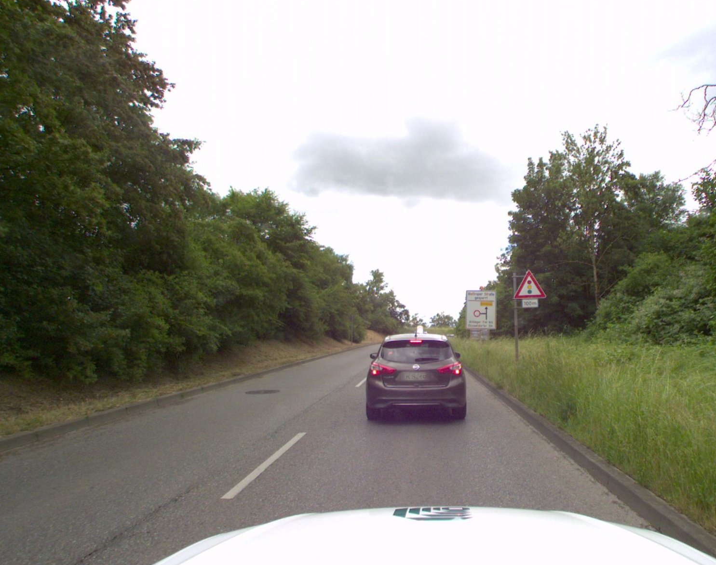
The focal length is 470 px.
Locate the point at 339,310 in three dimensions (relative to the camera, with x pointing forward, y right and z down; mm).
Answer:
(36513, -1210, 2246)

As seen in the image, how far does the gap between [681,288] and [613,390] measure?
41.5 feet

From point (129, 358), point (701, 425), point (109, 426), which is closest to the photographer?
point (701, 425)

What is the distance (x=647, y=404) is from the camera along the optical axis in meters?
4.33

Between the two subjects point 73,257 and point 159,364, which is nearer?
point 73,257

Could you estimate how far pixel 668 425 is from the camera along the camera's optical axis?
3.85m

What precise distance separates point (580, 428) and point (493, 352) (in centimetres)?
970

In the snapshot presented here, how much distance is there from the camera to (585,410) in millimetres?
5838

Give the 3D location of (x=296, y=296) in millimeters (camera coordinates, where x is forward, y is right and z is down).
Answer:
(30082, -3614, 976)

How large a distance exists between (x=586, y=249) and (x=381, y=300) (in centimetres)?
4984

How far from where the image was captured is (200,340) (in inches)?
580

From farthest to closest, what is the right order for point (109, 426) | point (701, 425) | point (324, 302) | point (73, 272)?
1. point (324, 302)
2. point (73, 272)
3. point (109, 426)
4. point (701, 425)

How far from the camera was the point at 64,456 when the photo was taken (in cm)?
629

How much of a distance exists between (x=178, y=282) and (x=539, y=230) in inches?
995

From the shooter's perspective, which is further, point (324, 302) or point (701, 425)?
point (324, 302)

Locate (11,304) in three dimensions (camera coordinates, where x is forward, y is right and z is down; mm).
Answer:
(10562, -6849, 514)

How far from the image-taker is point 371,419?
26.8 ft

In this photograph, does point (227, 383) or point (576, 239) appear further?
point (576, 239)

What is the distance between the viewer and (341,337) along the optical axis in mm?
45146

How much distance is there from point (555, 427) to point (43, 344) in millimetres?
10460

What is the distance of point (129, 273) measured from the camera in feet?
46.6

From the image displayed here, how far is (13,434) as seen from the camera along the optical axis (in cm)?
700

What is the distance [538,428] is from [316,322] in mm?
27359
